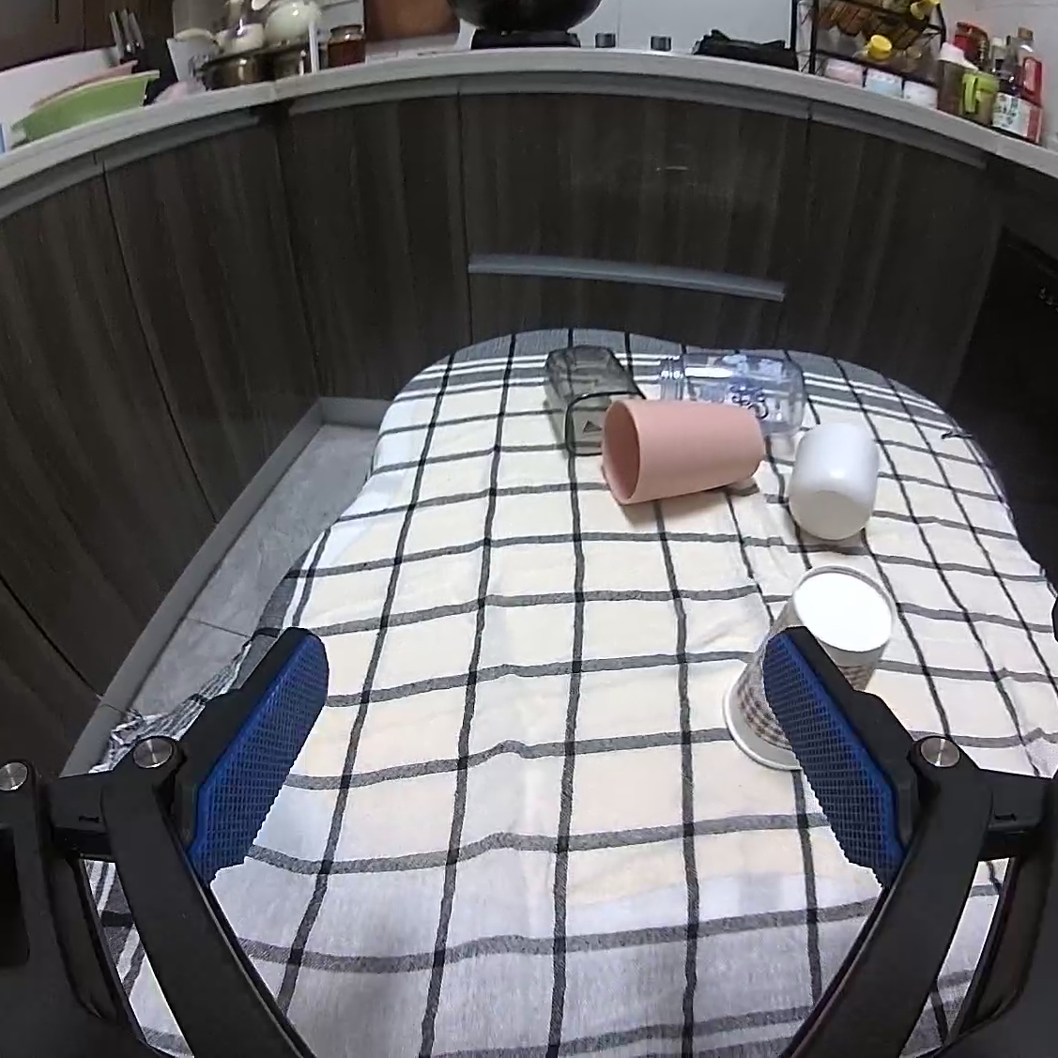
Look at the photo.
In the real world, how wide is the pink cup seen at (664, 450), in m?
0.065 m

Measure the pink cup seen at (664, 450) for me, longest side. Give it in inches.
4.7 in

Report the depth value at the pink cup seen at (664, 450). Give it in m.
0.376 m

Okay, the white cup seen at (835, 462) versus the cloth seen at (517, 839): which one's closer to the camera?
the cloth

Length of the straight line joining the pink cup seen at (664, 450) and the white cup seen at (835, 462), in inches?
4.8 in

